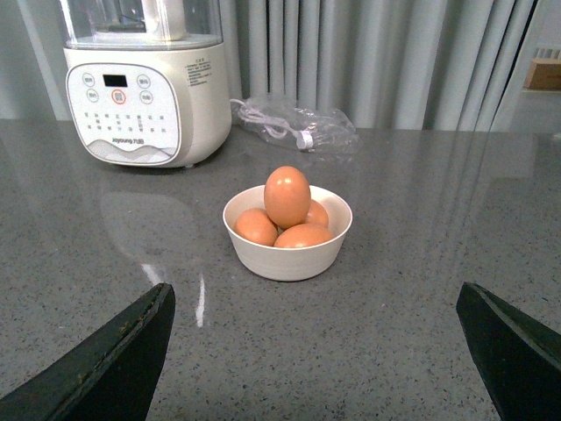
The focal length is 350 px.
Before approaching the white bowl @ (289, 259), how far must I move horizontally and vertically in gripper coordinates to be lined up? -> left 0.2 centimeters; down 10.3 centimeters
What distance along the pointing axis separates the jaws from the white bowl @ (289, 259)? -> 15.1 centimeters
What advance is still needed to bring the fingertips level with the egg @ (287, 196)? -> 19.6 centimeters
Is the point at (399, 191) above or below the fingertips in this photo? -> above
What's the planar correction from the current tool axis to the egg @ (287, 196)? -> left 0.3 centimeters; down 6.9 centimeters
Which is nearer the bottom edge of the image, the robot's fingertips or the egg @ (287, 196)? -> the robot's fingertips
